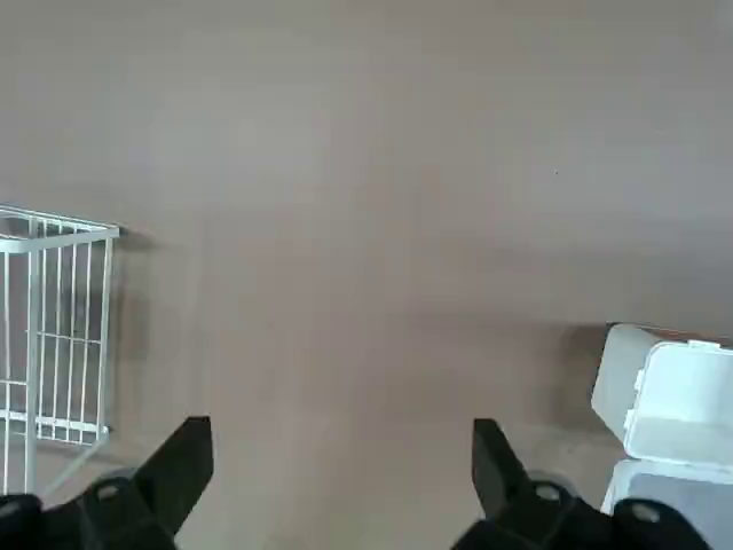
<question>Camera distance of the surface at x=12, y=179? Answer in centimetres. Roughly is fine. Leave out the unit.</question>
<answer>58</answer>
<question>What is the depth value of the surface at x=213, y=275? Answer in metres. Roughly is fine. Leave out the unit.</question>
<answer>0.60</answer>
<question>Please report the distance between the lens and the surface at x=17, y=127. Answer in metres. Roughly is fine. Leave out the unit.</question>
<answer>0.57</answer>
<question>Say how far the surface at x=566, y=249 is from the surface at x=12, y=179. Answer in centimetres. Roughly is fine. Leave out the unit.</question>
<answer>74</answer>
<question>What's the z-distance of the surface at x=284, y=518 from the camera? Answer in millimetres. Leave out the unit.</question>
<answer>674</answer>
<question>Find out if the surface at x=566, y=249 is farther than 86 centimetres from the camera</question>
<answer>No</answer>
